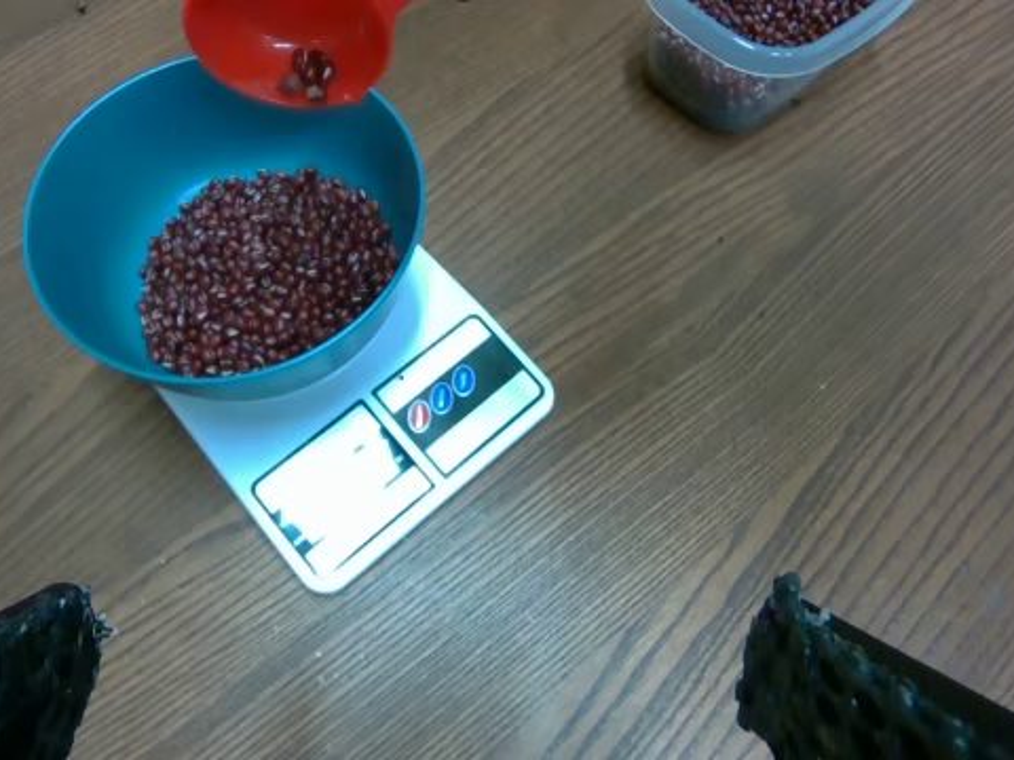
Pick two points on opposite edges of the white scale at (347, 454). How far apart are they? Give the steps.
Actual size ≈ 15.2 cm
Edges: (239, 499), (487, 313)
Size in pixels = √((487 − 239)² + (499 − 313)²) = 310 px
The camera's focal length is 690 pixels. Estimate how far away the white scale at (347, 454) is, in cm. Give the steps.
Depth = focal length × actual size ÷ size in pixels = 690 × 15.2 ÷ 310 = 33.8 cm
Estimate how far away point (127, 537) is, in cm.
33.3
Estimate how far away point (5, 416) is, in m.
0.36
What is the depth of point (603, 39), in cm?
45.9
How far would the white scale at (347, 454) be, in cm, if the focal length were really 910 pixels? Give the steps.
Depth = focal length × actual size ÷ size in pixels = 910 × 15.2 ÷ 310 = 44.6 cm
